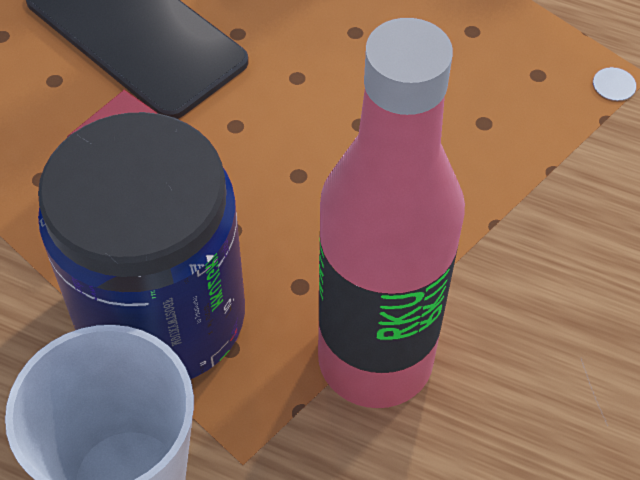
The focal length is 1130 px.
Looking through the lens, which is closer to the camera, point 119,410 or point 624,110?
point 119,410

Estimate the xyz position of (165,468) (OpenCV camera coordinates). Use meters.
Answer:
(-0.063, 0.093, 0.460)

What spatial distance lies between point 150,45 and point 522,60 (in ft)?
0.749

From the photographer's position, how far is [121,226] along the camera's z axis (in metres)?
0.481

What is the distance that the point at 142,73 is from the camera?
67.5 cm

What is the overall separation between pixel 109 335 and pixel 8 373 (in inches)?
4.32

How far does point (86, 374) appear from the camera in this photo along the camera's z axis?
51.1 cm

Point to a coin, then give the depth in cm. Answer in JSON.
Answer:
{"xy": [614, 84], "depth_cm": 68.1}

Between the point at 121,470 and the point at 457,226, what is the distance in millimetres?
210

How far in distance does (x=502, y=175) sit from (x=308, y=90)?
12.8 centimetres

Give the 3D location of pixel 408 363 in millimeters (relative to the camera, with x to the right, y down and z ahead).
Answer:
(42, 58, 530)

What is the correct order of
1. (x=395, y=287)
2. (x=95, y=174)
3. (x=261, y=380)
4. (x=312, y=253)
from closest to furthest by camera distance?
1. (x=395, y=287)
2. (x=95, y=174)
3. (x=261, y=380)
4. (x=312, y=253)

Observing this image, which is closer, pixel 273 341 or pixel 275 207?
pixel 273 341

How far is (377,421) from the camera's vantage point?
56.3 cm

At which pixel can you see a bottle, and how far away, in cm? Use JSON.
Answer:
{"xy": [390, 224], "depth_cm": 43.9}

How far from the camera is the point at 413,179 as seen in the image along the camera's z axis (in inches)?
16.79

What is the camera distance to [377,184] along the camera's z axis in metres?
0.429

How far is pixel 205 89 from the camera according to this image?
2.194ft

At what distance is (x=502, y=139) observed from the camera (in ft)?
2.165
